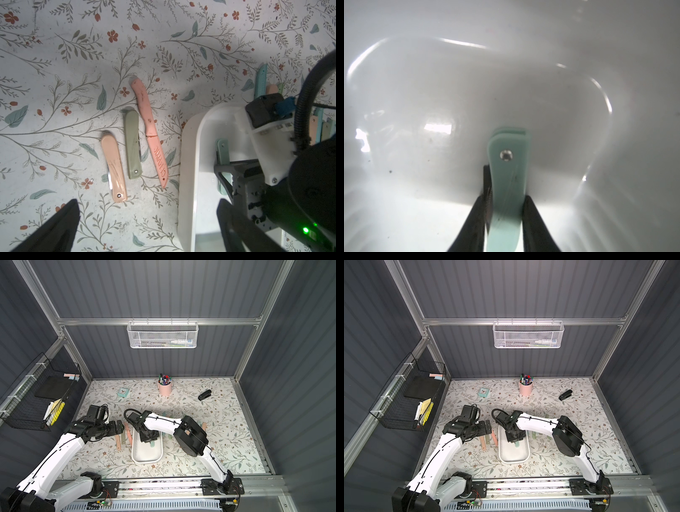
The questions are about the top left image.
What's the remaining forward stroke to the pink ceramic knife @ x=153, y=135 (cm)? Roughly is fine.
13 centimetres
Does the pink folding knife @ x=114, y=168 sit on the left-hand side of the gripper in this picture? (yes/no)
yes
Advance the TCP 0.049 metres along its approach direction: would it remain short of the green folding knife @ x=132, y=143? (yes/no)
yes
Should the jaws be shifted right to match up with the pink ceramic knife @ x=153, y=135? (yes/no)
yes
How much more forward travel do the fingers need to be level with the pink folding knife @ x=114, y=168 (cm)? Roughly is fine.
10 centimetres
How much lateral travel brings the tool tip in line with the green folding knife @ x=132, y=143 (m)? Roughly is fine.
left 0.02 metres
